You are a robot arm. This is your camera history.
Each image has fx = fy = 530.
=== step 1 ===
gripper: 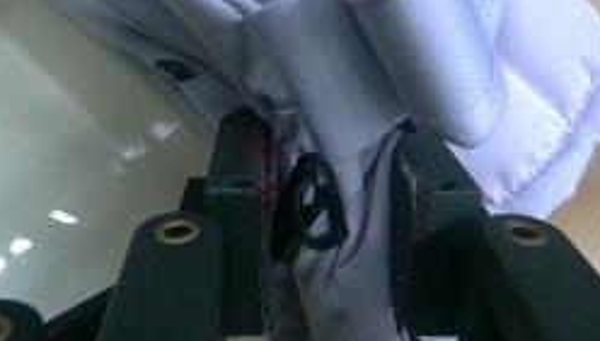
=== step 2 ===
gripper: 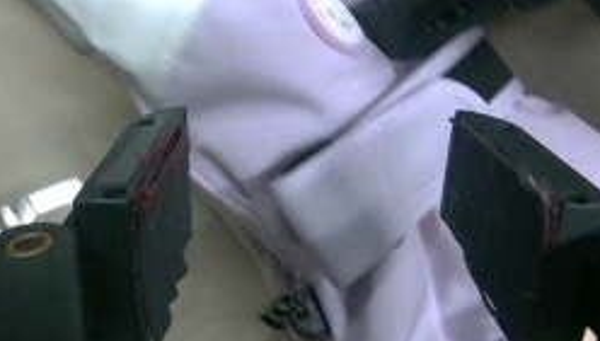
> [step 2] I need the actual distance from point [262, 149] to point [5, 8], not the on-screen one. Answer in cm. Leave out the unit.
14
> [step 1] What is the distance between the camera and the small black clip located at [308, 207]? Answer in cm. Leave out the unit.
9
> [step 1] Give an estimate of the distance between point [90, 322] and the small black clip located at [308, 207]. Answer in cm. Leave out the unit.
4
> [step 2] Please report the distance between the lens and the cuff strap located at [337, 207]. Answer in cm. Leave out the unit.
12
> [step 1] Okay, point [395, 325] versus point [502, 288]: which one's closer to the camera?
point [502, 288]
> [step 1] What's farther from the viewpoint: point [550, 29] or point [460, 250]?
point [550, 29]
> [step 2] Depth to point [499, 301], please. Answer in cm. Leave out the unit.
8
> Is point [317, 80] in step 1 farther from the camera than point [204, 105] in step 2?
no
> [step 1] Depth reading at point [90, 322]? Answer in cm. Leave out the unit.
7
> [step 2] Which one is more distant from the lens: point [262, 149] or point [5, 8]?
point [5, 8]
